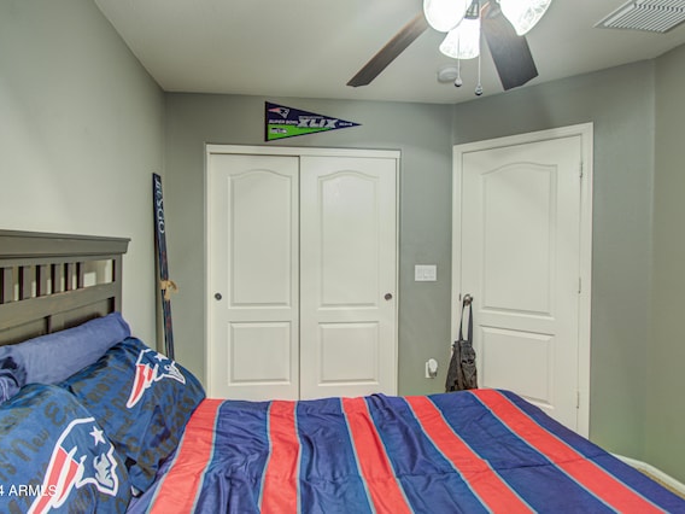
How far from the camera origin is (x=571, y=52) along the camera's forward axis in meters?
2.20

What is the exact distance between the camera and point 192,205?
114 inches

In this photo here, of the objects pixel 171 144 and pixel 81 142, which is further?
pixel 171 144

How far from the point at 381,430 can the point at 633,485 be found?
31.8 inches

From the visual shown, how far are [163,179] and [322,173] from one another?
1.16 metres

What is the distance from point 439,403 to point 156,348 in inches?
77.1

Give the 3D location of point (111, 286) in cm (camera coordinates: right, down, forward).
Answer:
(-105, 13, 181)

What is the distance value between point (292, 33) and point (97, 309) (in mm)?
1666

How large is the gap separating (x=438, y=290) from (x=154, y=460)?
232 cm

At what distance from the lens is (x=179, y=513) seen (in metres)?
1.01

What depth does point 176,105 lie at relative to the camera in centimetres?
288

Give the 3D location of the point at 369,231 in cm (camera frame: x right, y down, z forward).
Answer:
(22, -21, 306)

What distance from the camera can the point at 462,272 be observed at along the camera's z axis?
3012mm

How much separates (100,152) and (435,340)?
2536 mm

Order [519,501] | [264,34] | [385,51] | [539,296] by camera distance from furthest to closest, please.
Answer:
[539,296]
[264,34]
[385,51]
[519,501]

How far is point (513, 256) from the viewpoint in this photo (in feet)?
9.14

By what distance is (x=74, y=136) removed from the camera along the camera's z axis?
1674mm

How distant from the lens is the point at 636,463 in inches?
92.3

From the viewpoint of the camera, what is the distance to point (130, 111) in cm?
228

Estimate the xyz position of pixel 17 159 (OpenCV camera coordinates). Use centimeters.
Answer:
(-108, -32, 133)

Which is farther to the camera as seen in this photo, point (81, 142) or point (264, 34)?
point (264, 34)

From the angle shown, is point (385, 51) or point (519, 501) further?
point (385, 51)

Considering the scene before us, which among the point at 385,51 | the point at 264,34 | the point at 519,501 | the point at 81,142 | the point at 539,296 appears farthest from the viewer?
the point at 539,296
